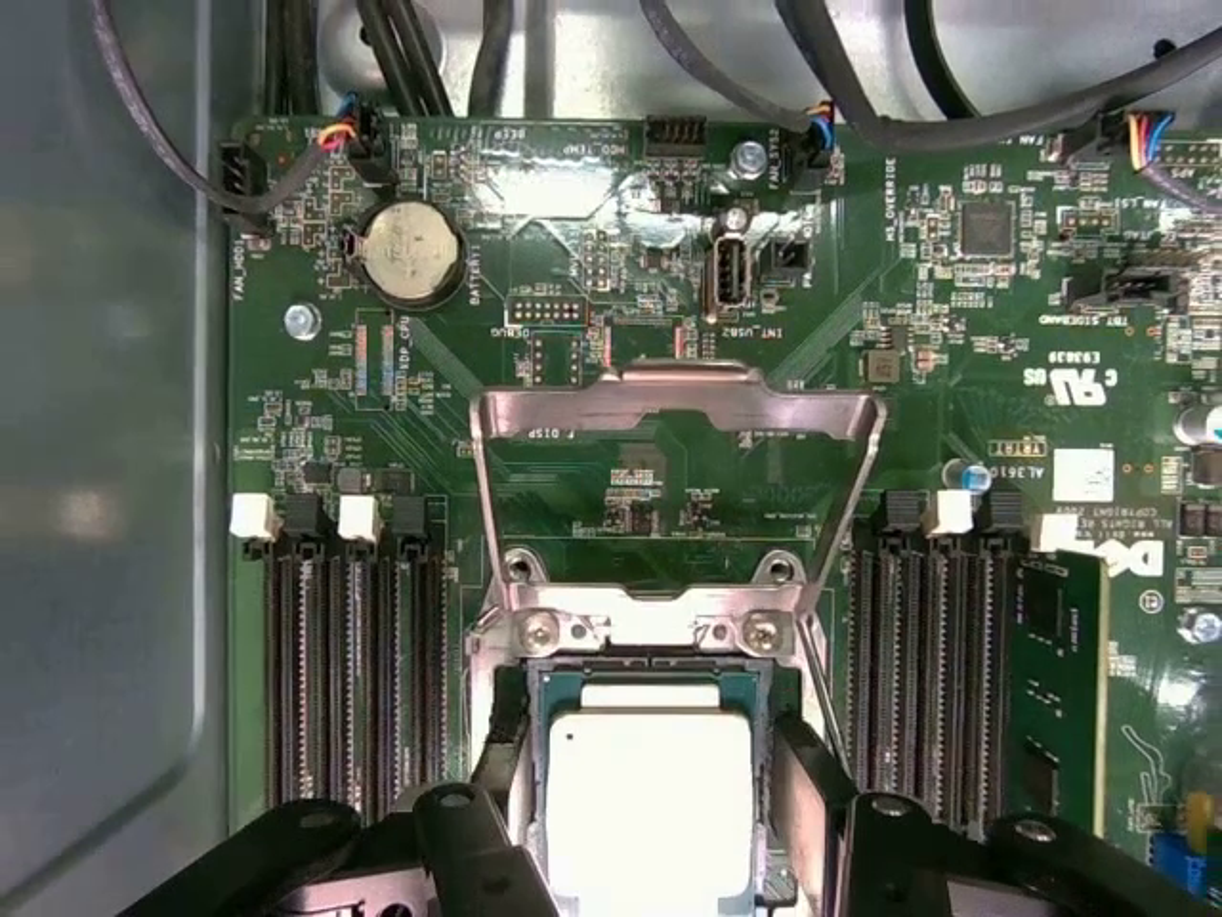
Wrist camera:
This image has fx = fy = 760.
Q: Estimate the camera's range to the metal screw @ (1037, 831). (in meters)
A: 0.098 m
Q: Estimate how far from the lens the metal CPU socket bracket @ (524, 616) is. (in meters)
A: 0.156 m
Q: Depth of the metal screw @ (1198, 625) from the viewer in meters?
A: 0.163 m
